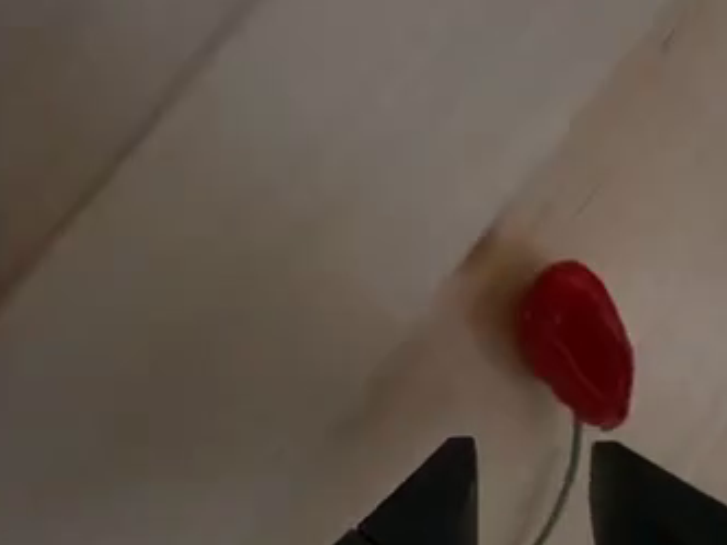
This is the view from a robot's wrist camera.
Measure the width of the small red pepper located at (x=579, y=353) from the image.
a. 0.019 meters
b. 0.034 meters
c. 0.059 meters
a
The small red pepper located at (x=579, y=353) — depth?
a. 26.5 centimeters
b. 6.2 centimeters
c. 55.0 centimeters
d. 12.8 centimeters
d
